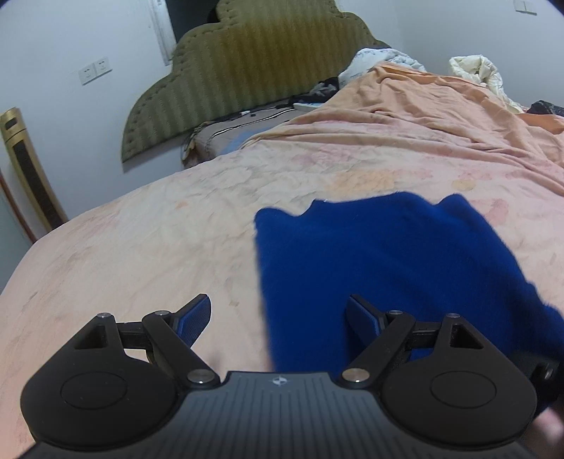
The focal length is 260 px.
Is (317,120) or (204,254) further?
(317,120)

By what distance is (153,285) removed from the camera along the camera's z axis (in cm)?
28.6

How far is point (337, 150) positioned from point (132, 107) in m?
1.149

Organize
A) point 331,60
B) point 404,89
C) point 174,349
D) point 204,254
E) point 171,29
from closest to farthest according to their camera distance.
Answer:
point 174,349 < point 204,254 < point 404,89 < point 171,29 < point 331,60

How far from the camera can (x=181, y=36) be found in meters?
1.054

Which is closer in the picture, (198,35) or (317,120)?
(317,120)

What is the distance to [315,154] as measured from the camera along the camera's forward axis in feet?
1.591

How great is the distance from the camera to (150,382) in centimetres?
5.3

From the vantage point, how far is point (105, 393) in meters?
0.045

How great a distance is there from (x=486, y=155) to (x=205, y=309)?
0.461 m

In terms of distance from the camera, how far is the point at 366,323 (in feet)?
0.367

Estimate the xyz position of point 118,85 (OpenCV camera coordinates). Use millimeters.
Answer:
(-802, -749, 992)

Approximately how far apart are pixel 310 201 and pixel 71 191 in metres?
1.365

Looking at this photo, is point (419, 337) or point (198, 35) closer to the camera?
point (419, 337)

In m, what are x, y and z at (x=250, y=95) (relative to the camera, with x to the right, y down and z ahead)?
(-0.155, -0.765, 1.311)

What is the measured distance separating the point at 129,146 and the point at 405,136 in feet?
4.083

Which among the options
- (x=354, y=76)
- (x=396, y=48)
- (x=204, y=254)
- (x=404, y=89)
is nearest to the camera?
(x=204, y=254)

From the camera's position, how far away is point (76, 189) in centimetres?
108.7

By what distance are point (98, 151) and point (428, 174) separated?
1.404 metres

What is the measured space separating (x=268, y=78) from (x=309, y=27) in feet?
1.508

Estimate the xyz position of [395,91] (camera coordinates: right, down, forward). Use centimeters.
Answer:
(30.4, -36.9, 56.3)

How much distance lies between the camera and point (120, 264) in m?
0.338

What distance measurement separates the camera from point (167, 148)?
1.260 m
